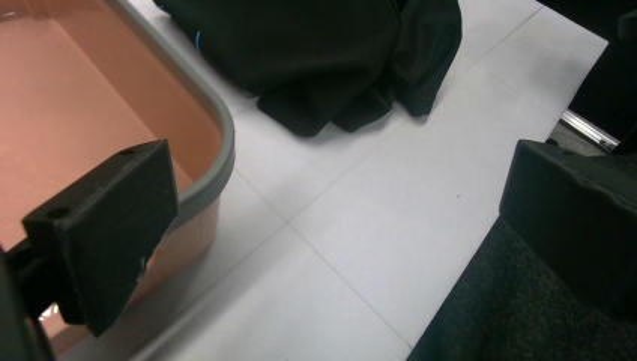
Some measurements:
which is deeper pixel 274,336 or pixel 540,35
pixel 540,35
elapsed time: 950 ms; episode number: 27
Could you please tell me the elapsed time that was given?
950 ms
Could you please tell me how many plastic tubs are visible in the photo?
One tub
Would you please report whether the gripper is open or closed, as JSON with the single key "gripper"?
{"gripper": "open"}
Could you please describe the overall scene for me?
The view looks down at a pale surface with thin seams running across it. A pinkish-orange tub with a grey rim is on the left, and a piece of black fabric lies near the top. Dark gripper fingers show at the left and right edges, and there is a dark, carpet-like area at the lower right.
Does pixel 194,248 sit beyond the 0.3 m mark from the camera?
no
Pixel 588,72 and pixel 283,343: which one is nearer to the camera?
pixel 283,343
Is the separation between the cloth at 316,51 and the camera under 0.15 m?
no
